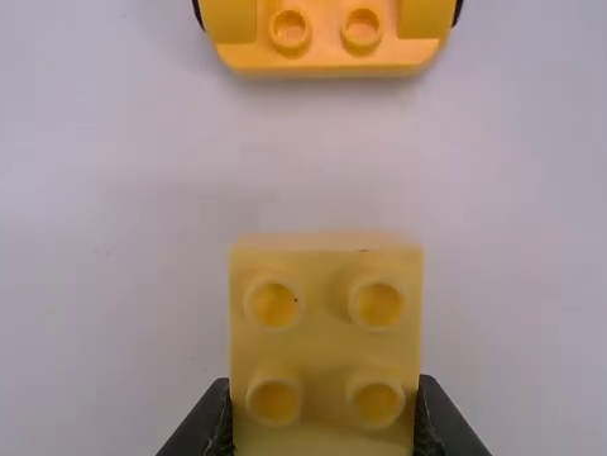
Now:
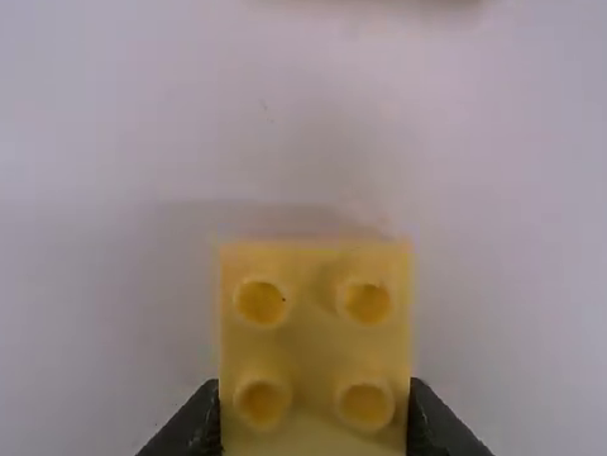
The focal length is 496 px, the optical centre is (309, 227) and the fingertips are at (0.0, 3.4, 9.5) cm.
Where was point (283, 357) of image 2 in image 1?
[296, 357]
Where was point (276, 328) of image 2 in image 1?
[288, 329]
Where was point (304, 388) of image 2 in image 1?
[315, 386]
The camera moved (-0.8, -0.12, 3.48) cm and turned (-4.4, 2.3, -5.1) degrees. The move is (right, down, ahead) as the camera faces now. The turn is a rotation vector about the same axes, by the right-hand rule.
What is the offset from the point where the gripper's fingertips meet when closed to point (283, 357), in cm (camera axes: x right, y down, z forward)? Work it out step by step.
In image 1: (296, 357)
Lens distortion: small
Corrected for the turn = (296, 357) rotated by (4.4, -2.3, 5.1) degrees = (267, 315)
Disparity in y = 315 - 357 = -42 px
Pixels from centre = 315 - 227 = 88 px
Depth = (focal length * move down - pixels from centre * move ahead) / disparity = (496 * (-0.12) - 88 * 3.48) / (-42) = (-59.52 - 306.24) / (-42) = -365.76 / (-42) = 8.7 cm
Right of the camera = (x - centre x) * depth / focal length = (283 - 309) * 8.7 / 496 = -0.5 cm
Down from the camera = (y - centre y) * depth / focal length = (357 - 227) * 8.7 / 496 = 2.3 cm
From the fingertips = (right, down, depth) - fingertips = (-0.5, 2.3, 8.7) - (0.0, 3.4, 9.5) = (-0.5, -1.1, -0.8) cm
Between the fingers? maybe
